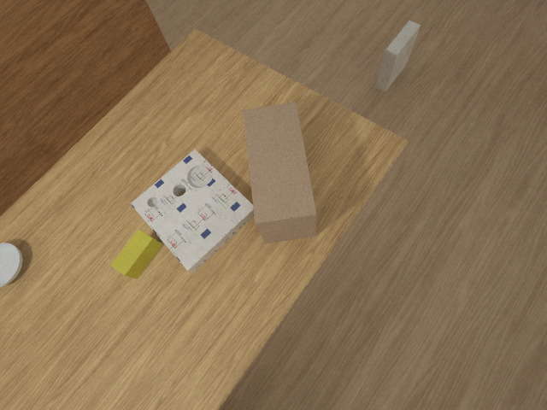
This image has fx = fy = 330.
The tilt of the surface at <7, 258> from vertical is 90°.
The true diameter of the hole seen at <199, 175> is 49 mm.
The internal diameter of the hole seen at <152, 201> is 20 mm.
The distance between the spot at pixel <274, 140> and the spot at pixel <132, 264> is 310 mm.
